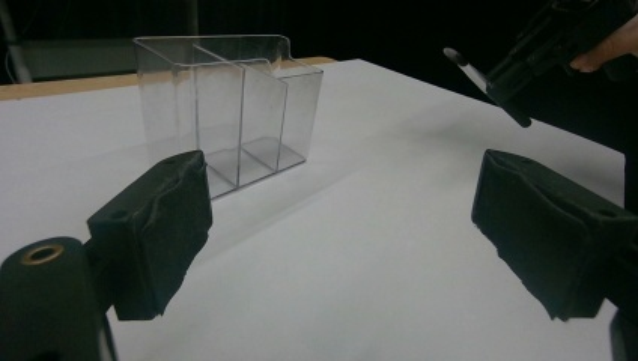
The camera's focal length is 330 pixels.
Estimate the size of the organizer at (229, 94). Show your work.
Physical size ≈ 13.1 cm
Opposite edges: (143, 118), (313, 114)
Apparent size = √((313 - 143)² + (118 - 114)²) = 170 px
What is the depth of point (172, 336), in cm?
15.6
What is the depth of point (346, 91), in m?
0.531
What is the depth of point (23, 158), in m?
0.249
